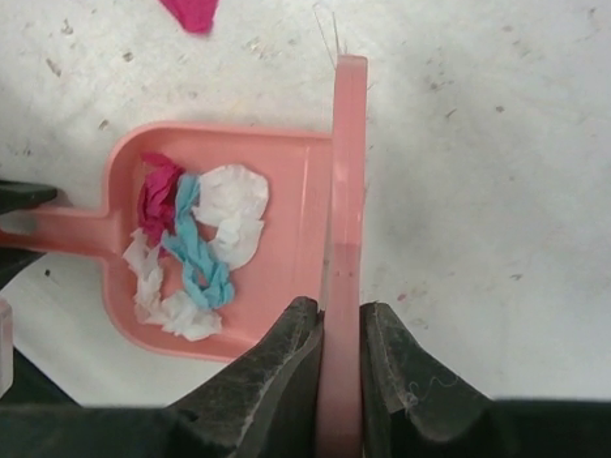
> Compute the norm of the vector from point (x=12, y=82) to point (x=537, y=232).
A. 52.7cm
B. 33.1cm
B.
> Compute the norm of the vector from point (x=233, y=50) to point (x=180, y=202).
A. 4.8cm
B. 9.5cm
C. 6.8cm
B.
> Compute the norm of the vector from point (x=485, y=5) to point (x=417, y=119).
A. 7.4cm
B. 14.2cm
A.
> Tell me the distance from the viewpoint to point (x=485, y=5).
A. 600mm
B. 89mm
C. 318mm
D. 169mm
C.
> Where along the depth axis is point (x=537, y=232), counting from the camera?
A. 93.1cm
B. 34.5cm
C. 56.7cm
B.
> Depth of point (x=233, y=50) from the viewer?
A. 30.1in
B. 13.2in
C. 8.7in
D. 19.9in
B.
